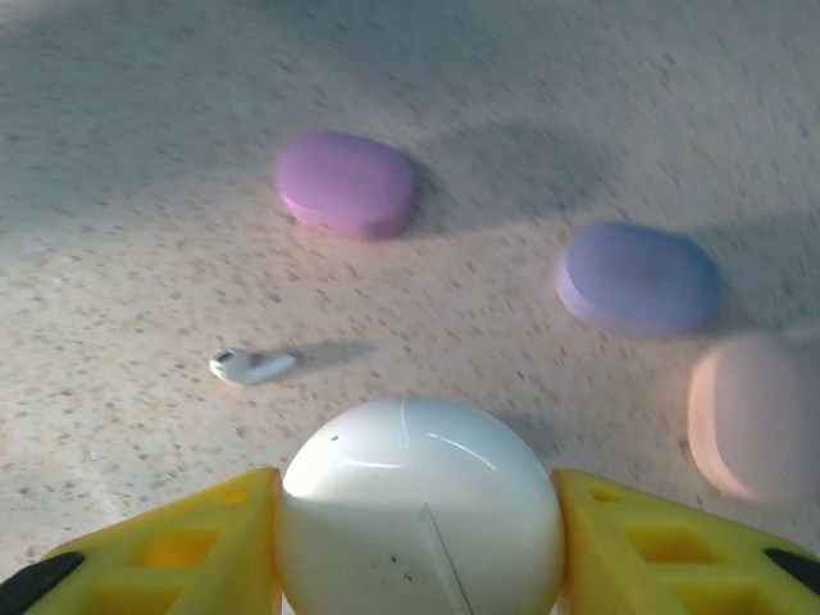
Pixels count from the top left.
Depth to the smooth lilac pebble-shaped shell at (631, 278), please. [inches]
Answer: About 7.4 in
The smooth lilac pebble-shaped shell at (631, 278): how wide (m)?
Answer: About 0.042 m
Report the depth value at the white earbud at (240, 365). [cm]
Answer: About 19.9 cm
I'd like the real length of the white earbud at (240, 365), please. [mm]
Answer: About 30 mm
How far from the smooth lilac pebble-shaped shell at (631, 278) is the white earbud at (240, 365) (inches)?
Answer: About 6.1 in
